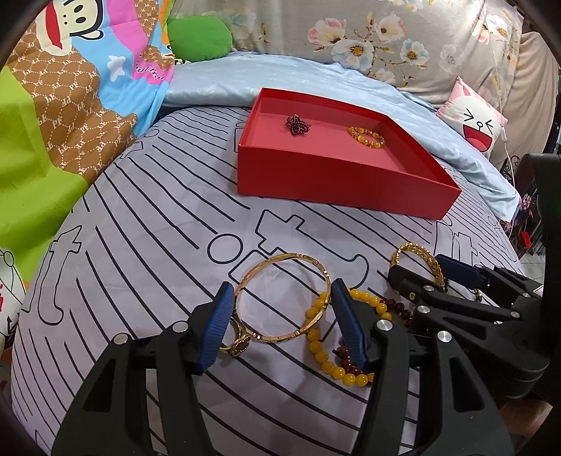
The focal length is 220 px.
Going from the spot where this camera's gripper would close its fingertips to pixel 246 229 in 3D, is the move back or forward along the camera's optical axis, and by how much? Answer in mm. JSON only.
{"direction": "forward", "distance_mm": 35}

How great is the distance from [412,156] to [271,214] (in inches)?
9.68

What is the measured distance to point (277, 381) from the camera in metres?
0.098

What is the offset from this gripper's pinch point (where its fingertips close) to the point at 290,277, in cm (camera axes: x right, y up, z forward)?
(0.7, 0.1, 1.4)

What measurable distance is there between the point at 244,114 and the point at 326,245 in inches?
11.18

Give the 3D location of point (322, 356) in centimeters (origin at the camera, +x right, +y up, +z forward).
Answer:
(2.4, -7.3, 10.5)

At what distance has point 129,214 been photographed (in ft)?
0.510

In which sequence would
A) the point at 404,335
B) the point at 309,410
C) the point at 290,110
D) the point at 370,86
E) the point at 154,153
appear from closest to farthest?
the point at 404,335
the point at 309,410
the point at 154,153
the point at 290,110
the point at 370,86

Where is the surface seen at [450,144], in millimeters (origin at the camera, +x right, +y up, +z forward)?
(463, 227, 419)

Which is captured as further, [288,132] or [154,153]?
[288,132]

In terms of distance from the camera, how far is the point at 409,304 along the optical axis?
140mm

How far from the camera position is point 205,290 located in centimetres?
12.8

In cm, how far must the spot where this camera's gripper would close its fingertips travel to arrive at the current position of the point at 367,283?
6.8

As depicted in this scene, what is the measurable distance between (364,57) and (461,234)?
108.8 cm

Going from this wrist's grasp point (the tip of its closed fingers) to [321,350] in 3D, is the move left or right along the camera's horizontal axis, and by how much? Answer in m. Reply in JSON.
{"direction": "right", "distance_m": 0.024}

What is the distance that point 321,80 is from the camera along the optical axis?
1.713 ft

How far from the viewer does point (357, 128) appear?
13.95 inches

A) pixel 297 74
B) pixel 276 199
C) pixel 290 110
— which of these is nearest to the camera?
pixel 276 199

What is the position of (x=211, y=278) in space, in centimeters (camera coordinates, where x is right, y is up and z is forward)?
(-4.6, -3.3, 13.5)

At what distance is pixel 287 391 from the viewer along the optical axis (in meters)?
0.095

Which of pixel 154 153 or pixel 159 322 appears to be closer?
pixel 159 322

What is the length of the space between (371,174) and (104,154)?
316mm

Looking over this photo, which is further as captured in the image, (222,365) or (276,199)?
(276,199)

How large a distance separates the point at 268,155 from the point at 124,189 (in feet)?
0.490

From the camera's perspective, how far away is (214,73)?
0.426 meters

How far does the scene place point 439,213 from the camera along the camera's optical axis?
0.204 m

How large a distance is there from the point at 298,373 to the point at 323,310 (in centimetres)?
4.2
